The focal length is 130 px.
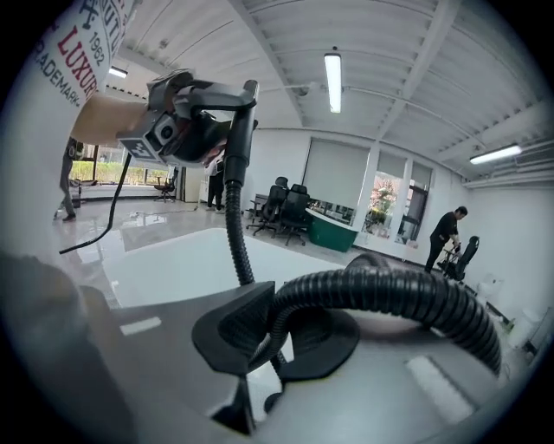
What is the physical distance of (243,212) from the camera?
141.28 inches

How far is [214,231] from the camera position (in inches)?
32.72

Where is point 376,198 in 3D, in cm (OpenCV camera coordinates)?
(234.3, -49.9, 275.2)

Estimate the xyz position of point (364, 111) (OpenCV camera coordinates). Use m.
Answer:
(1.604, -2.059, 1.815)

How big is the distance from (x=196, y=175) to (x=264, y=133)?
2.705 metres

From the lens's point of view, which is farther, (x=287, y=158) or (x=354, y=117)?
(x=287, y=158)

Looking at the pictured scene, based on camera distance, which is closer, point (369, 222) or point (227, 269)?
point (227, 269)

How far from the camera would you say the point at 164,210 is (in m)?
2.552

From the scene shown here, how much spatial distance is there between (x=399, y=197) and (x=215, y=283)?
12.524 feet

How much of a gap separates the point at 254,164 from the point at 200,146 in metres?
3.804

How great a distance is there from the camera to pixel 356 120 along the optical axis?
2200 mm

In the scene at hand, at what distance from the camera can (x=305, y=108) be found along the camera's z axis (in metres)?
2.327

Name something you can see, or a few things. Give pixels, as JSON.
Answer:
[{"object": "hose", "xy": [382, 290]}]

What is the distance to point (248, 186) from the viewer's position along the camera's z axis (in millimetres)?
3714

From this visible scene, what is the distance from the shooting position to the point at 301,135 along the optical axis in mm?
3109

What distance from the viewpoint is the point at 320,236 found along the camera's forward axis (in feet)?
8.332

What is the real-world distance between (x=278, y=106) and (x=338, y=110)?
1400 millimetres

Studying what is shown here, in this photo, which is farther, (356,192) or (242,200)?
(242,200)
